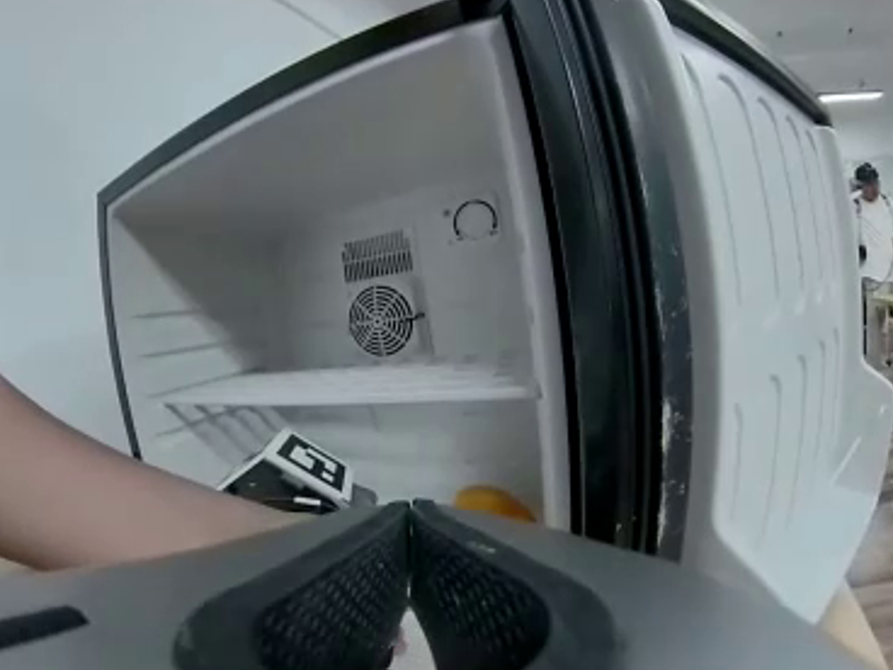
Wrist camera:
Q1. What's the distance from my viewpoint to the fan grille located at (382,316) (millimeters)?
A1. ~400 millimeters

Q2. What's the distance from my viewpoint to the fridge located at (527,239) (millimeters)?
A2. ~158 millimeters

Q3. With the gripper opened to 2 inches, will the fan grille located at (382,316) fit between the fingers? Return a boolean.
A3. false

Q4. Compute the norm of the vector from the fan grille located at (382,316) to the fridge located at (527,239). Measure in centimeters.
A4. ~26.0 centimeters

